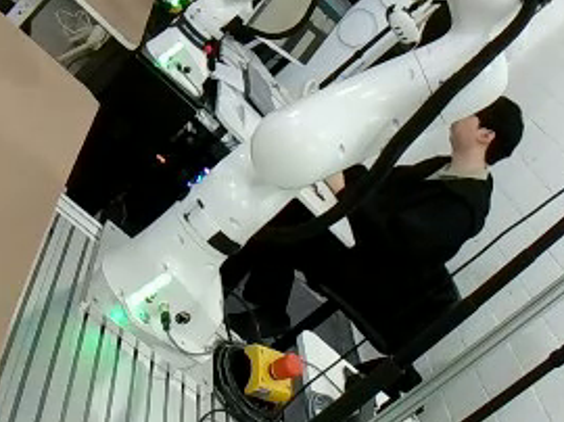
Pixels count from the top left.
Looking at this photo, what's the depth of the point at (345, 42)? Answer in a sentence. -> Its depth is about 3.596 metres.
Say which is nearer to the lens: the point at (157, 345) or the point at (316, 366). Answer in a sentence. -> The point at (157, 345) is the nearer one.
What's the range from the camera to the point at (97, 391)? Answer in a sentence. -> It's about 0.888 metres away.
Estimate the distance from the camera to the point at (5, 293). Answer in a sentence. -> I'd say 0.650 metres.
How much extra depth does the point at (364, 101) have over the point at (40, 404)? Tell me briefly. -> 0.156 metres behind.
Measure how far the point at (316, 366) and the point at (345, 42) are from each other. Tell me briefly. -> roughly 2.530 metres
